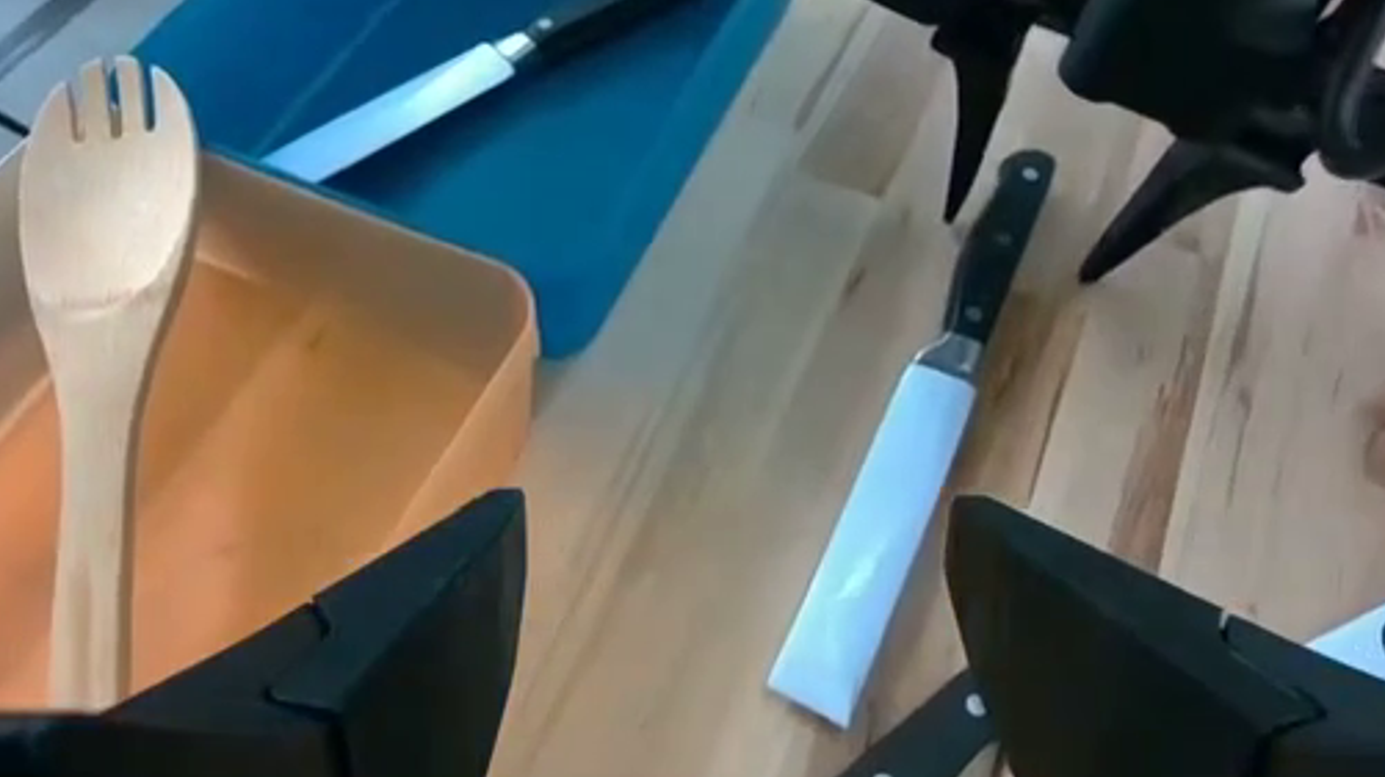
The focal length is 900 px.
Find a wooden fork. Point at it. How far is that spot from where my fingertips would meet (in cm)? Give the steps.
Where the fingertips would meet: pixel (742, 553), depth: about 11.0 cm
Wooden fork: pixel (100, 305), depth: about 26.8 cm
Ahead = object depth - fingertip depth = 26.8 - 11.0 = 15.8 cm
Right of the fingertips: about -17.8 cm
Down from the fingertips: about -4.6 cm
Straight-line distance = sqrt(ahead^2 + right^2 + down^2) = sqrt(15.8^2 + (-17.8)^2 + (-4.6)^2) = 24.2 cm
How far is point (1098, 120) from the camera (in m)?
0.391
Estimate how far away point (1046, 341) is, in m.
0.334
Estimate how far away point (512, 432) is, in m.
0.283
